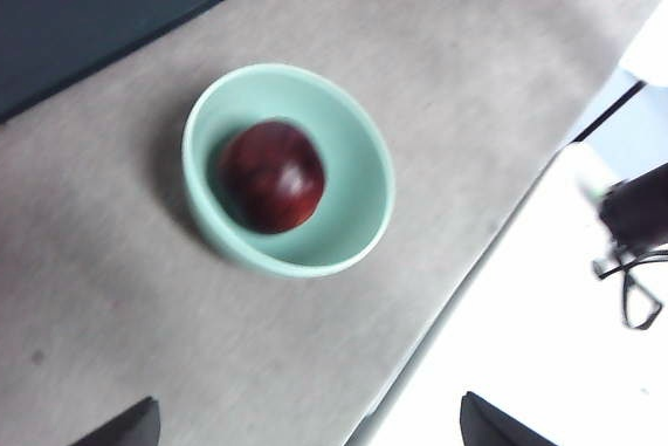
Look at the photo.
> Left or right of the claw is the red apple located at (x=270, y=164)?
left
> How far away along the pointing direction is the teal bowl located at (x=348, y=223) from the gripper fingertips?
8.3 inches
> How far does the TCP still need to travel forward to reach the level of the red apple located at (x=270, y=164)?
7.0 inches
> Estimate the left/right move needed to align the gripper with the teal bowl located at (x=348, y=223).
0.8 inches to the right
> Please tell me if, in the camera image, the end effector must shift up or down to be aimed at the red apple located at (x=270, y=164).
up
